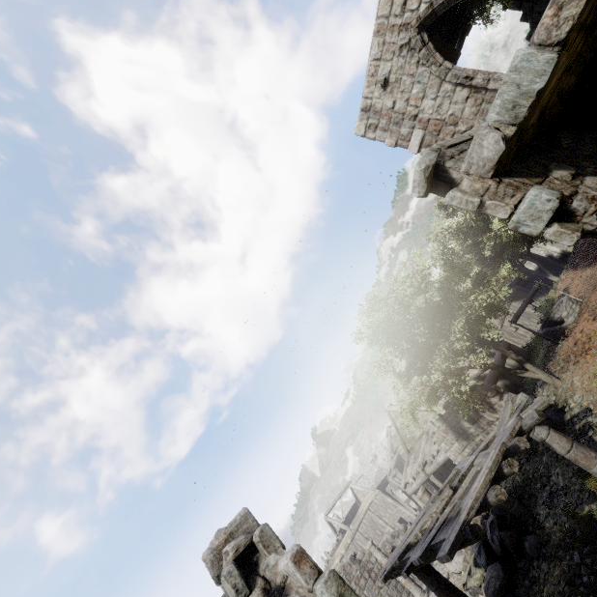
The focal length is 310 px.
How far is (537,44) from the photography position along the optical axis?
3.81 meters

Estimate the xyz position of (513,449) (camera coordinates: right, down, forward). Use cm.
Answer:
(526, 370, 764)

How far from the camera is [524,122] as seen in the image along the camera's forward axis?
13.0 feet

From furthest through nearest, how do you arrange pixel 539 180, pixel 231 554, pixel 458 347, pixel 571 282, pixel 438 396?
pixel 571 282 → pixel 438 396 → pixel 458 347 → pixel 539 180 → pixel 231 554

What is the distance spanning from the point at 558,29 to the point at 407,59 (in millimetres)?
6652

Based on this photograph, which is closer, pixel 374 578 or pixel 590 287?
pixel 590 287

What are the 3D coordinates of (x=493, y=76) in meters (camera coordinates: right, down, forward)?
(5.09, -5.80, 8.14)

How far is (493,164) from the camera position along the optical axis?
4.23 metres

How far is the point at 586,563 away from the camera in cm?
738

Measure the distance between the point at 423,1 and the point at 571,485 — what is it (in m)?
14.0

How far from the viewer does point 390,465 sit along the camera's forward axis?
4389cm

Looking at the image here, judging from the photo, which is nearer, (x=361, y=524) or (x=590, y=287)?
(x=590, y=287)

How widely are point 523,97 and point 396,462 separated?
151 feet

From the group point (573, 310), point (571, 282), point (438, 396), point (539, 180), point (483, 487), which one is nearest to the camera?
point (539, 180)

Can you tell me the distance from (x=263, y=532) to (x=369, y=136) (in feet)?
37.8

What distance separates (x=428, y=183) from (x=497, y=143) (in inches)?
36.3

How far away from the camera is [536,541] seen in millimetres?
8892

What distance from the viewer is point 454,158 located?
4.87 meters

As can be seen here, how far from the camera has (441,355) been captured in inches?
452

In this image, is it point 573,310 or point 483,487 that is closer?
point 483,487

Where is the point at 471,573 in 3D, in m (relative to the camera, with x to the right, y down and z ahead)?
(6.12, 9.69, 10.99)

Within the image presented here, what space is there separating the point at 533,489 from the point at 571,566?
8.83 feet

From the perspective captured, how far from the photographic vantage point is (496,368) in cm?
1215
